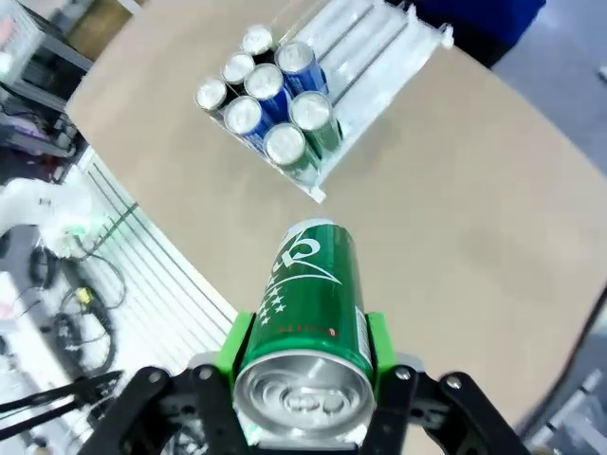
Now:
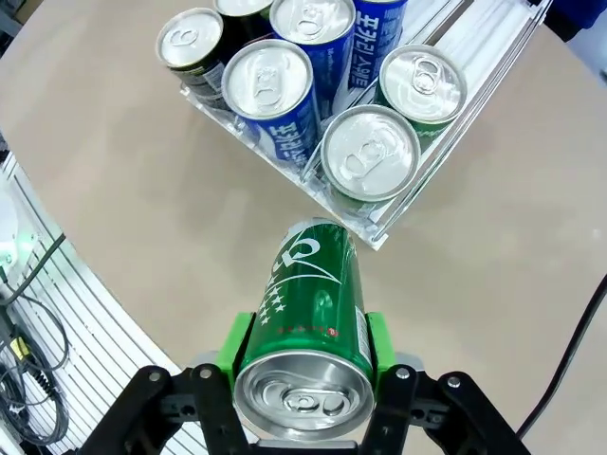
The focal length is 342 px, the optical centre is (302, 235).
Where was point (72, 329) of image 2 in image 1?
[131, 279]
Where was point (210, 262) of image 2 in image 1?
[226, 214]
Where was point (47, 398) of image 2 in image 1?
[103, 335]
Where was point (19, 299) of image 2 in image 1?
[89, 259]
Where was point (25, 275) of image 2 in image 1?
[95, 242]
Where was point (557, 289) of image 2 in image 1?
[451, 232]
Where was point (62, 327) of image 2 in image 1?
[122, 278]
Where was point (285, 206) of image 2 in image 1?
[269, 180]
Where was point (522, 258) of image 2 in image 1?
[419, 209]
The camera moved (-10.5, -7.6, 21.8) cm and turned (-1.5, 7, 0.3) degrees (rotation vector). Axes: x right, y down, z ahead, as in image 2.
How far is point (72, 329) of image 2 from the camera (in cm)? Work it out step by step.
Same point in image 1: (131, 279)
Lens distortion: too large to triangulate
Depth by eye ≈ 48.8 cm
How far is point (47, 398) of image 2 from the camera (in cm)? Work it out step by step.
Same point in image 1: (103, 335)
Lens distortion: too large to triangulate
Depth by eye ≈ 48.3 cm
